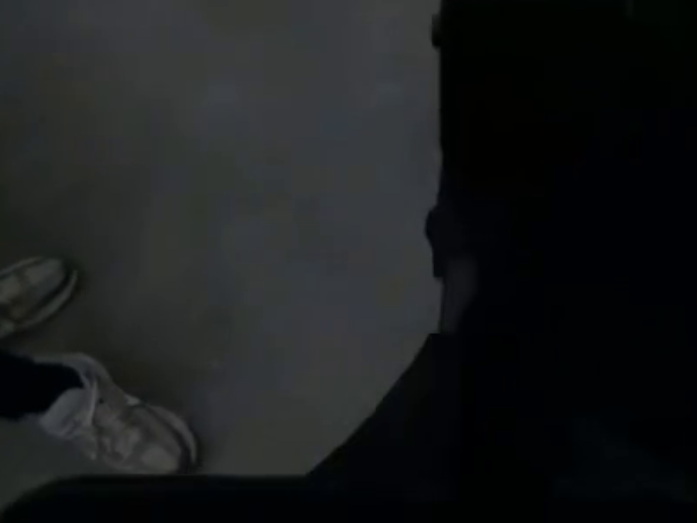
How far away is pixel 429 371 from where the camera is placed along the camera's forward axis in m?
0.088

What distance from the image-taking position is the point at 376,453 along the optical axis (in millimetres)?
62

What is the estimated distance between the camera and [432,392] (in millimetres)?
79

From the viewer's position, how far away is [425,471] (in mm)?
59

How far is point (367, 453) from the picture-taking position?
2.48 inches
